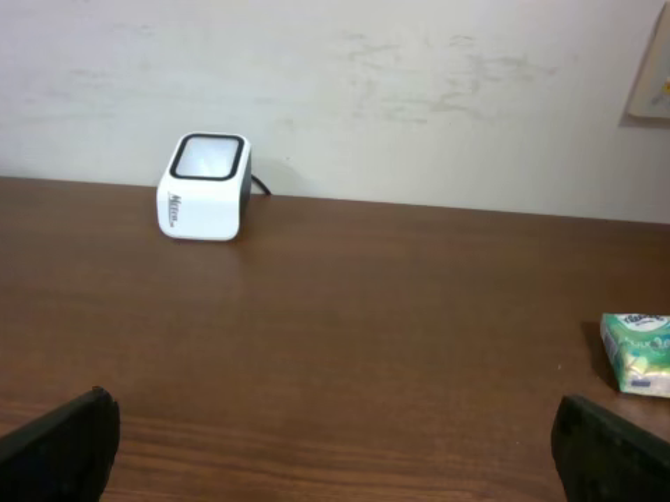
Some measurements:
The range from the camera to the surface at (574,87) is 0.546 m.
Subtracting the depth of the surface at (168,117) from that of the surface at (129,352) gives -0.243 m.
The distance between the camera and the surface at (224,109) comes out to 0.585 m.
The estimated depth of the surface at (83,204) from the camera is 0.577 m.
